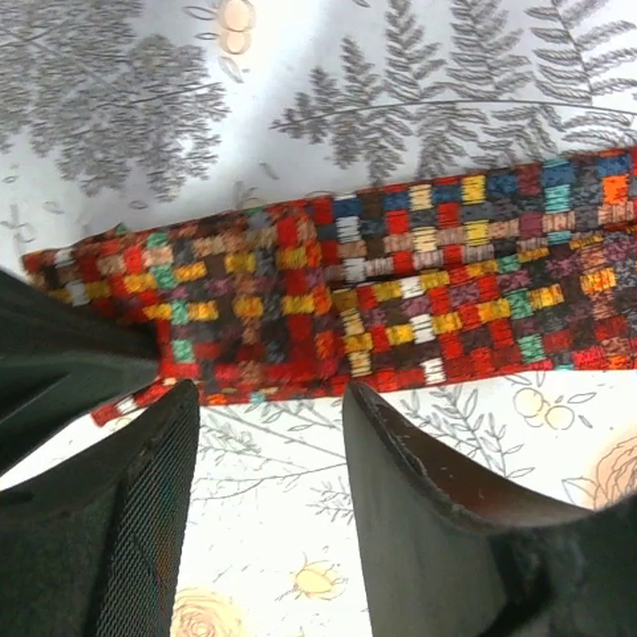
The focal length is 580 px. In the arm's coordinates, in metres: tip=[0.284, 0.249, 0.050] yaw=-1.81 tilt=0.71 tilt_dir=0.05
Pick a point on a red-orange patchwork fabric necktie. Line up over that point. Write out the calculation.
Red-orange patchwork fabric necktie: pixel (635, 258)
Spot straight below the gripper: (285, 378)
Offset right in the picture ≈ 0.094 m
Offset up in the picture ≈ 0.034 m
Picture right, in the arm's axes = (cos(yaw), sin(yaw)) = (cos(-1.81), sin(-1.81)) = (-0.237, -0.972)
Picture up, in the arm's axes = (-sin(yaw), cos(yaw)) = (0.972, -0.237)
Move = offset right × picture right + offset up × picture up = 0.094 × (-0.237, -0.972) + 0.034 × (0.972, -0.237) = (0.011, -0.099) m
Goal = tip + move = (0.284, 0.249) + (0.011, -0.099) = (0.295, 0.150) m
Distance to move = √(0.011² + (-0.099)²) = 0.100 m
Lined up already (within 0.02 m)? 0.100 ≥ 0.02, so no
